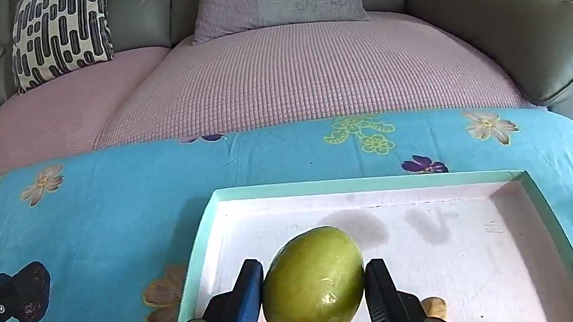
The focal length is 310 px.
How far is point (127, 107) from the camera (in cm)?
46.9
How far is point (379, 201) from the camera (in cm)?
26.9
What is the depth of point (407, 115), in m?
0.369
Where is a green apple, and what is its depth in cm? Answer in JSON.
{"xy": [313, 286], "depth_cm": 10.3}
